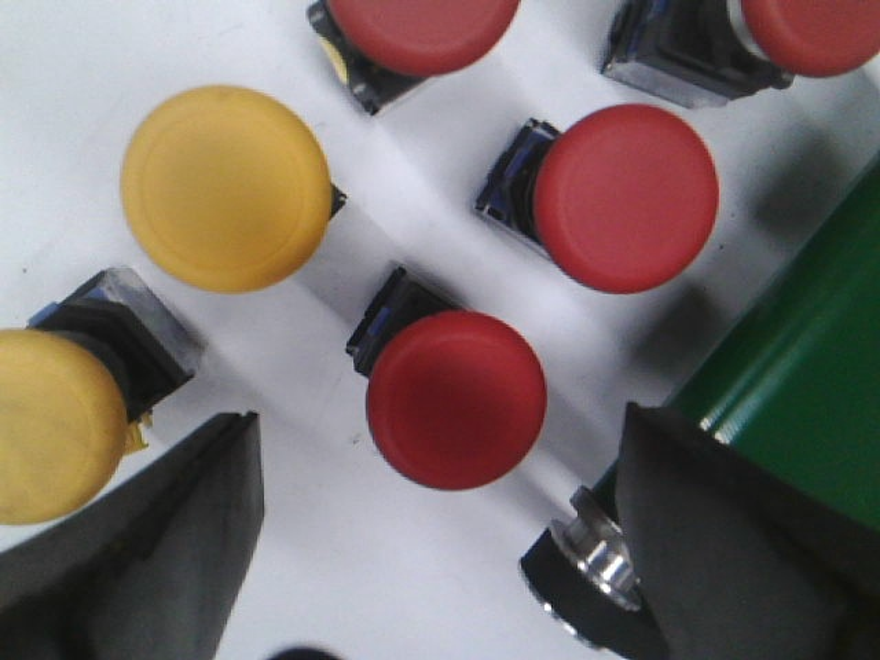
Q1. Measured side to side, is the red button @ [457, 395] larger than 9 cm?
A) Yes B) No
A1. B

